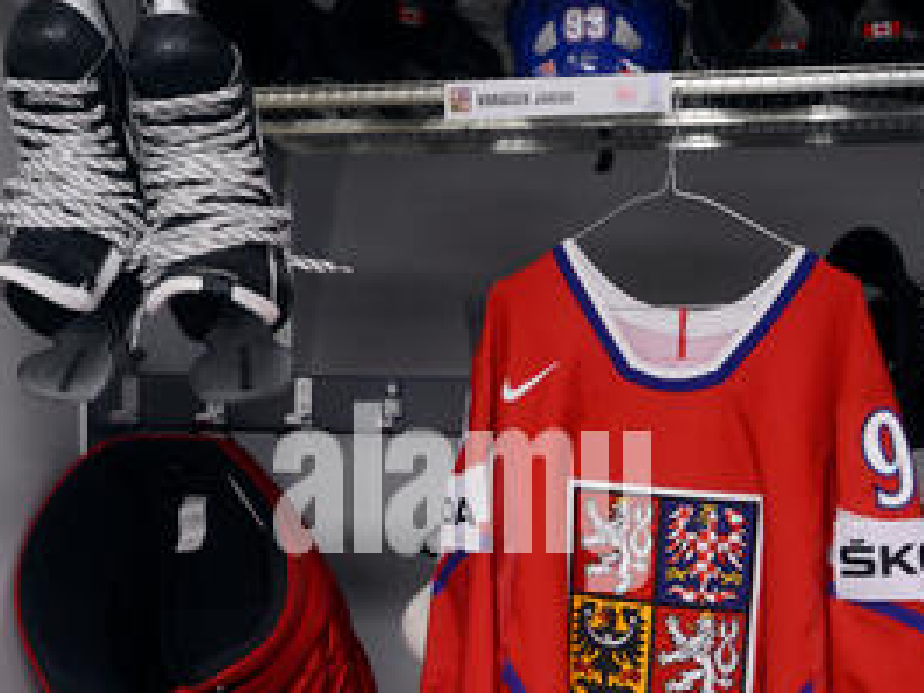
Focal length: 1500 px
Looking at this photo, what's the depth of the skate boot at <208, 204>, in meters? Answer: 1.3
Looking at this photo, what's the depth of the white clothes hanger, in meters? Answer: 1.5
